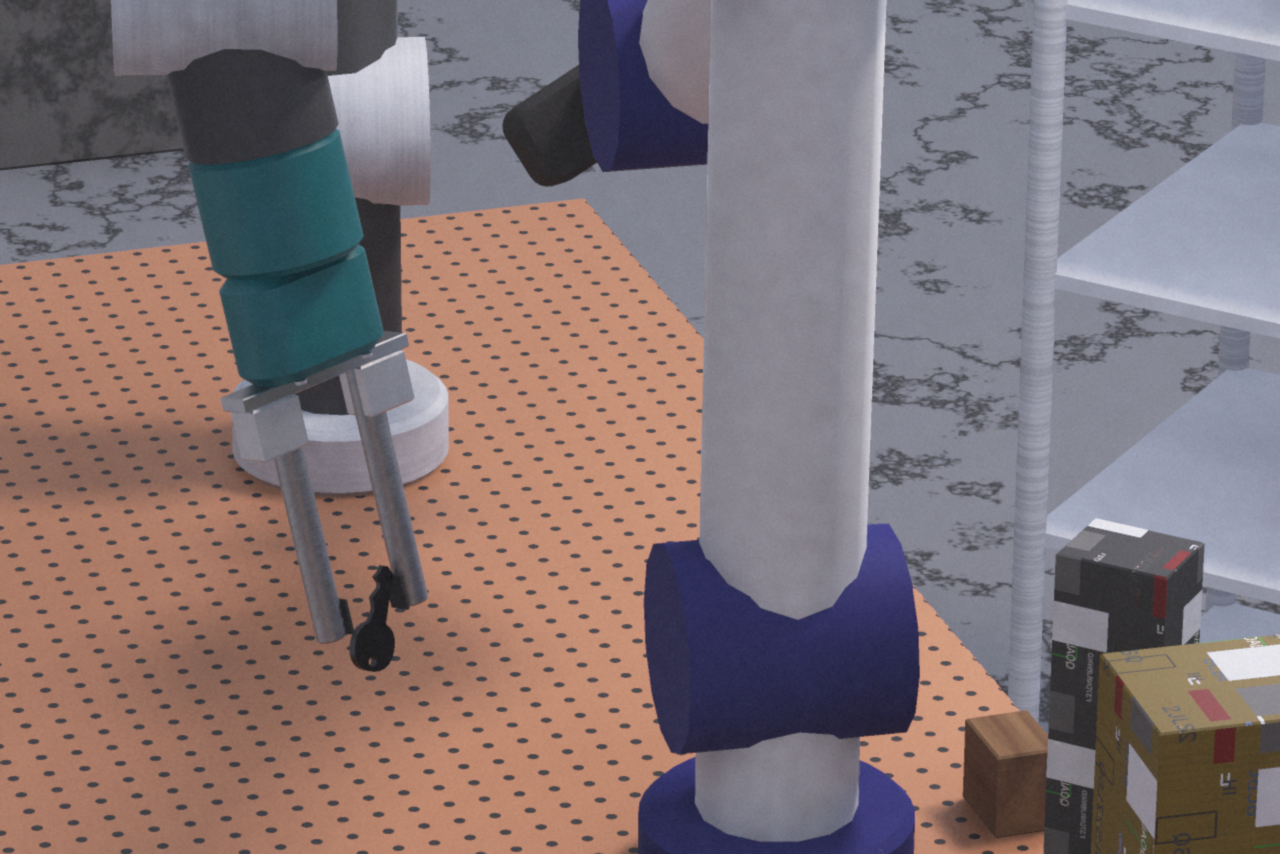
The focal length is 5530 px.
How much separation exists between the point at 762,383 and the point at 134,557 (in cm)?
50.8

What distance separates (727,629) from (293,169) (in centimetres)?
25.7

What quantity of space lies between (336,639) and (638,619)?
0.339 m

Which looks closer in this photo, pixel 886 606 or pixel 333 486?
pixel 886 606

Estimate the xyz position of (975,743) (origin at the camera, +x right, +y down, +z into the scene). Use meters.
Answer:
(0.143, 0.135, 2.358)

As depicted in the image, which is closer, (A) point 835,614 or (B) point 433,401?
(A) point 835,614

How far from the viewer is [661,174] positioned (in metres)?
4.947

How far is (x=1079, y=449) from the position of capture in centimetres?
440.7

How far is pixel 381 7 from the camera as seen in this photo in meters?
2.607

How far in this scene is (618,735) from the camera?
2.435 m

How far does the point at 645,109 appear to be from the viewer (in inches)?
93.69

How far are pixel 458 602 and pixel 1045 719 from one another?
147.4 centimetres

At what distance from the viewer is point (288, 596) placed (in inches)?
100.81

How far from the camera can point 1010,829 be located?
2.349 m

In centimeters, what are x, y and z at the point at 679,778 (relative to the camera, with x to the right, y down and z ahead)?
(1.7, 14.8, 232.3)

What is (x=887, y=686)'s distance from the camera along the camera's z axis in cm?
224.2

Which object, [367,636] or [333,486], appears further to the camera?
[333,486]
